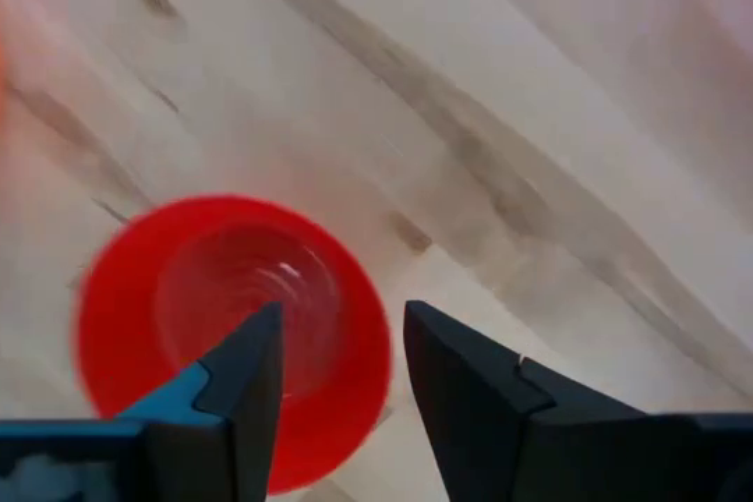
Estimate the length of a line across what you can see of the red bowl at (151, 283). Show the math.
Actual span ≈ 12.2 cm
Edge pixels: (93, 267), (385, 399)
Apparent span = √((385 - 93)² + (399 - 267)²) = 320 px
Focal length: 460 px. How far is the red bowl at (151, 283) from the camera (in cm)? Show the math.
Distance = focal length · actual span / apparent span = 460 · 12.2 / 320 = 17.5 cm
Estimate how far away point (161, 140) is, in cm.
19.7
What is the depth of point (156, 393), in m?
0.064
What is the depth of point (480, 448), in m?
0.073
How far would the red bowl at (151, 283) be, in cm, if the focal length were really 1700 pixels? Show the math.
Distance = focal length · actual span / apparent span = 1700 · 12.2 / 320 = 64.8 cm
